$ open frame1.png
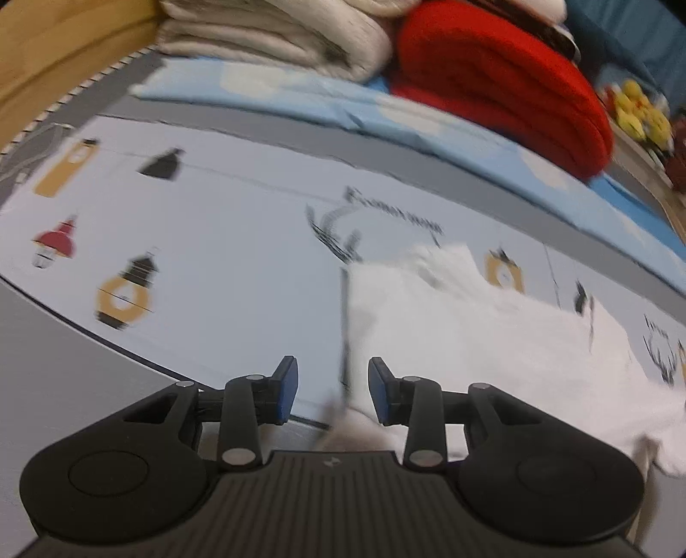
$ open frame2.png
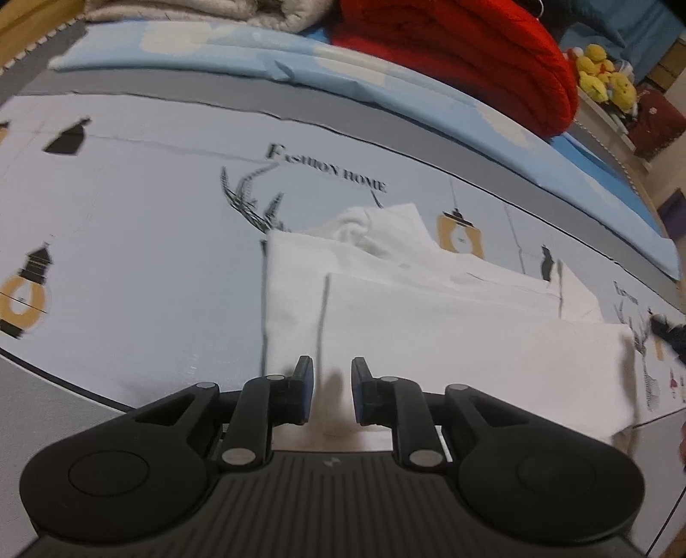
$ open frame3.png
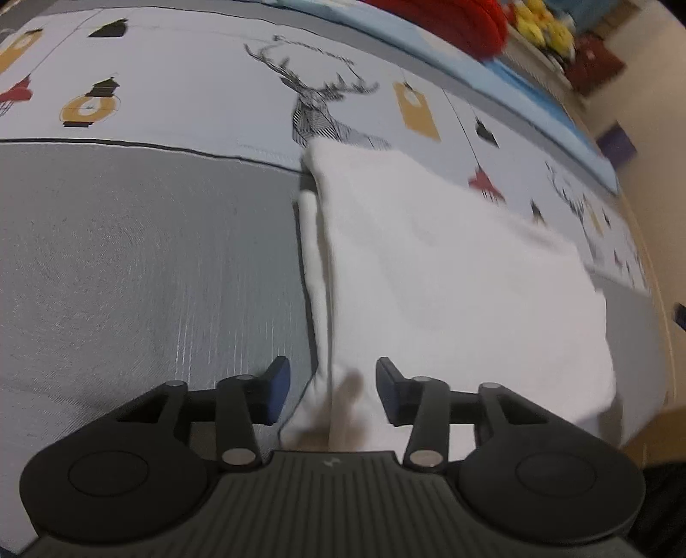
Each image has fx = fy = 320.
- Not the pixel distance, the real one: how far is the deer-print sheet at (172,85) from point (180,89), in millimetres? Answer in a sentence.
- My estimate is 13 mm.
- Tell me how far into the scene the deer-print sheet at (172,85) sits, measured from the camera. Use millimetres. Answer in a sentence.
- The deer-print sheet at (172,85) sits about 247 mm away.
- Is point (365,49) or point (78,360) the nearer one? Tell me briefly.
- Point (78,360), by the look of it.
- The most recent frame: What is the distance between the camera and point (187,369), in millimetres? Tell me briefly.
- Roughly 177 mm from the viewpoint.
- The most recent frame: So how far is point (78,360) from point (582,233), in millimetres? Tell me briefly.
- 815 mm
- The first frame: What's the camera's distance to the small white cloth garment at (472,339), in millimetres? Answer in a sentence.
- It's 302 mm away.
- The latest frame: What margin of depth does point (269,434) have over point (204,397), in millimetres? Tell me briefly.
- Close to 93 mm.
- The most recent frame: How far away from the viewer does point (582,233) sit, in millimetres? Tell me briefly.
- Depth: 532 mm.
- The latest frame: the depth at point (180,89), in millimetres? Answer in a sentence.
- Point (180,89) sits about 249 mm away.
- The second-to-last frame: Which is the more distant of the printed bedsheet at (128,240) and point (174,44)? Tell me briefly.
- Point (174,44), by depth.
